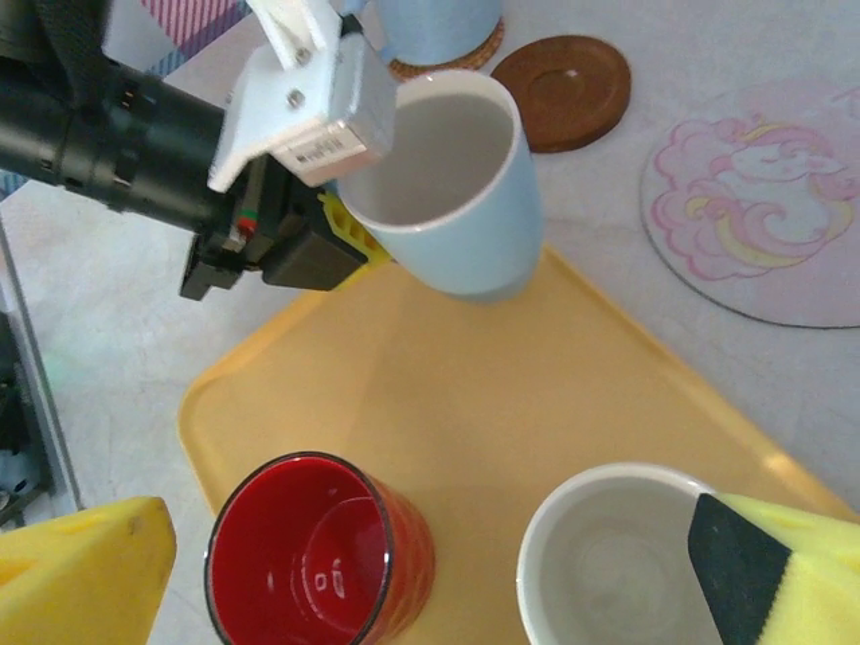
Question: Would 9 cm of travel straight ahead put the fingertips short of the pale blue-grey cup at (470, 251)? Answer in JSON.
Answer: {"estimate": true}

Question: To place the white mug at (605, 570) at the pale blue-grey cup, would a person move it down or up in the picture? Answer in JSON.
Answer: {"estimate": "up"}

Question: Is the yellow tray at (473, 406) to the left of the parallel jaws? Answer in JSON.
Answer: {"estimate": false}

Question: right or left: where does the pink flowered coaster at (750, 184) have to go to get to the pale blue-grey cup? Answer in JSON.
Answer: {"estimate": "left"}

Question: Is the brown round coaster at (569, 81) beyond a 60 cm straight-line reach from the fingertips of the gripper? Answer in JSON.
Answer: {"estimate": false}

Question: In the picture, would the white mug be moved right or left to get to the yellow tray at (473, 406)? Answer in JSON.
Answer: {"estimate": "left"}

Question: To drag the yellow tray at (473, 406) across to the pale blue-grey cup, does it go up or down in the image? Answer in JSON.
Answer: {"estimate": "up"}

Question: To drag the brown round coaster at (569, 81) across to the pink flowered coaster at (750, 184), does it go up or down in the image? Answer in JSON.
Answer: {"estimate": "down"}

